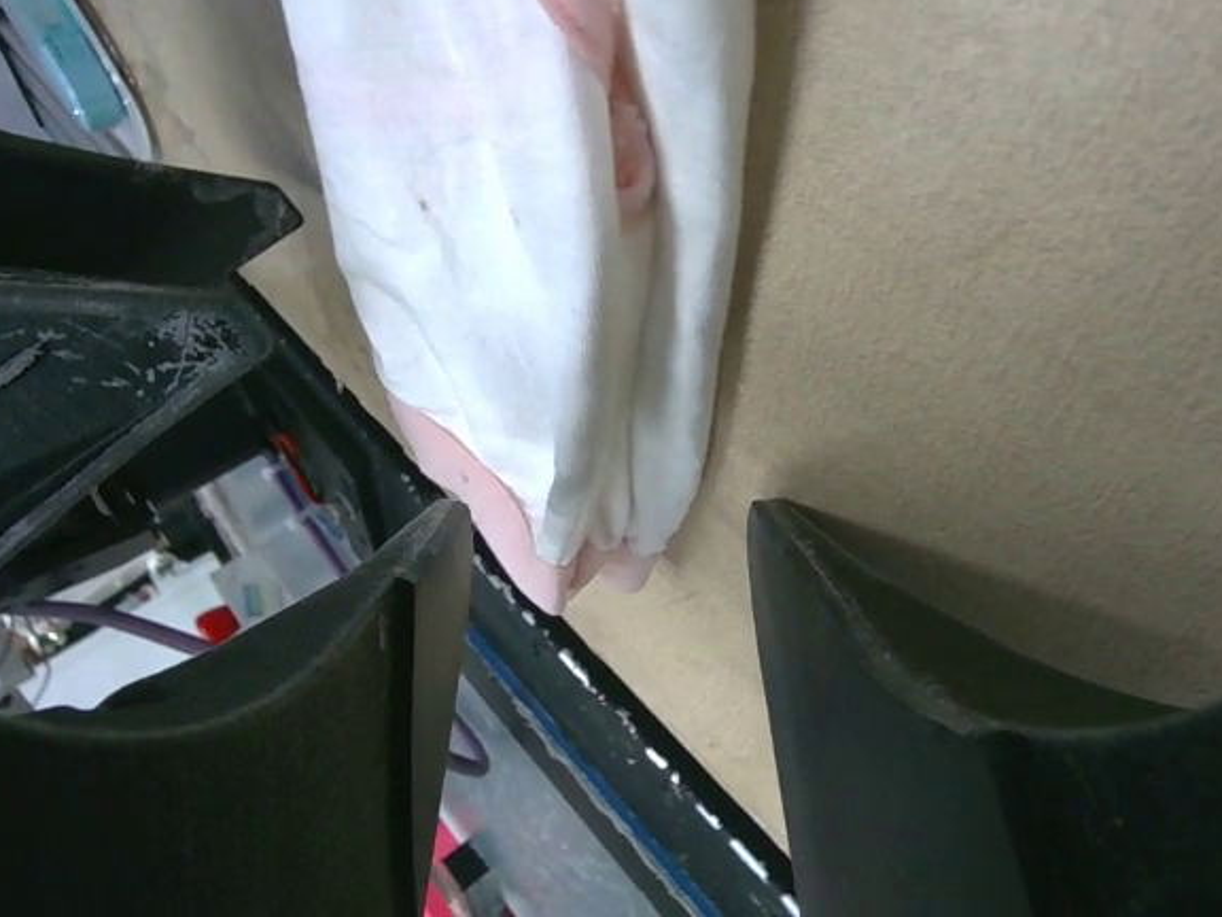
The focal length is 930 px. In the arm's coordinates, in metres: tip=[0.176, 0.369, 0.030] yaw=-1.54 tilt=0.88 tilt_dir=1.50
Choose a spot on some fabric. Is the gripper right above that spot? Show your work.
Fabric: pixel (520, 30)
Where the gripper would land: (666, 480)
Error right in the image: about -0.018 m
Error up in the image: about 0.074 m
Image right, in the arm's axes = (cos(yaw), sin(yaw)) = (cos(-1.54), sin(-1.54)) = (0.031, -1.000)
Image up, in the arm's axes = (-sin(yaw), cos(yaw)) = (1.000, 0.031)
Move = error right * image right + error up * image up = -0.018 * (0.031, -1.000) + 0.074 * (1.000, 0.031) = (0.073, 0.020) m
New position = tip + move = (0.176, 0.369) + (0.073, 0.020) = (0.249, 0.389) m
Length of the move = sqrt(0.073^2 + 0.020^2) = 0.076 m
Lined up (within 0.02 m)? 0.076 >= 0.02, so no
